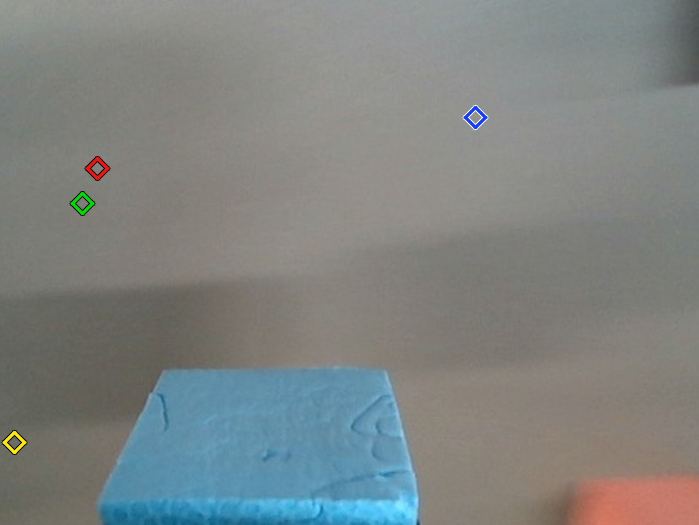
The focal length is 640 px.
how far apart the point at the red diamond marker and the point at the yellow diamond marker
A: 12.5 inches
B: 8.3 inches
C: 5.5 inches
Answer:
C: 5.5 inches
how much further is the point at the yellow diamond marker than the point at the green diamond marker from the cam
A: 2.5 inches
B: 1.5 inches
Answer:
B: 1.5 inches
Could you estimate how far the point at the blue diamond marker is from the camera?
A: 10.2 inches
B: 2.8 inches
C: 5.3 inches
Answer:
A: 10.2 inches
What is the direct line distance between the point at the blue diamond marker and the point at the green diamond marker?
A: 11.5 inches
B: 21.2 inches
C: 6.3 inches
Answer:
C: 6.3 inches
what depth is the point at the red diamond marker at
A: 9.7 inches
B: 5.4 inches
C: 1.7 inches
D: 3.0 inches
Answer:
A: 9.7 inches
